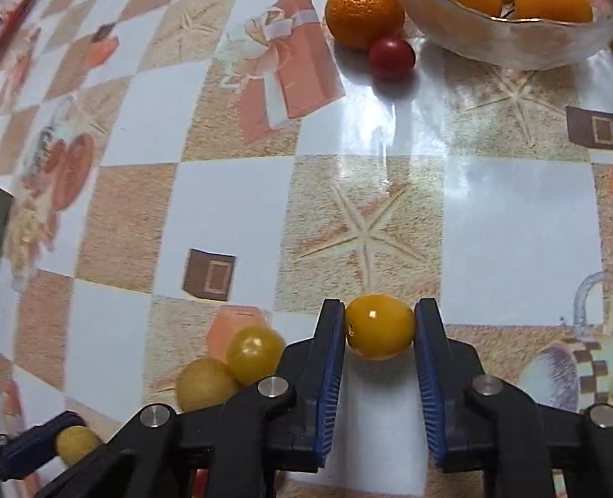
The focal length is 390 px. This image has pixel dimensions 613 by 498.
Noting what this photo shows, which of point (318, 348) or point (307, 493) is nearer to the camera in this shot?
point (318, 348)

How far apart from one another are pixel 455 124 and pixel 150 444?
0.152m

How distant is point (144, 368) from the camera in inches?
6.57

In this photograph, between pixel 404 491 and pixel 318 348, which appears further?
pixel 404 491

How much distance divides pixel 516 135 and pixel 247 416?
0.461 feet

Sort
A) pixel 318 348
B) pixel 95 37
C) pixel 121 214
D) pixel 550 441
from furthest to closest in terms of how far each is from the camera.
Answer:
pixel 95 37 → pixel 121 214 → pixel 318 348 → pixel 550 441

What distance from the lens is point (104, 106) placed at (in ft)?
0.741

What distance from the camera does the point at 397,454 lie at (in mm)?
125

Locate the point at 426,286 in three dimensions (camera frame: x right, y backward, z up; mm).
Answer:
(43, -136, -14)

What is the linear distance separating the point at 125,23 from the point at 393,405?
316 millimetres

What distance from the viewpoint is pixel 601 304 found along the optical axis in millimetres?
112

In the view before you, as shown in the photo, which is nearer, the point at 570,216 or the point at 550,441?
the point at 550,441

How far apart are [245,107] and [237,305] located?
3.72 inches

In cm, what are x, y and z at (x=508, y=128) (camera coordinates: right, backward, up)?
(8.2, -13.9, 4.9)

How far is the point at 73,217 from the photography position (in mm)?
208

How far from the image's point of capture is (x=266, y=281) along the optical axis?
0.157 metres

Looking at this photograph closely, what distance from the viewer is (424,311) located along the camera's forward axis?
107mm

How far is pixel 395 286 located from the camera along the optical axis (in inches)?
5.52

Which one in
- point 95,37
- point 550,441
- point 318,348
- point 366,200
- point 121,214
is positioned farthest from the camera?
point 95,37

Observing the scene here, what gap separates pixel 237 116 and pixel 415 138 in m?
0.087

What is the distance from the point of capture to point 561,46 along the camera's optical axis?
0.107m

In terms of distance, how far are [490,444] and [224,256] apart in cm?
12.9

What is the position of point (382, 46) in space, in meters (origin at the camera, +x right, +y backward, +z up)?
(0.030, -0.149, 0.086)
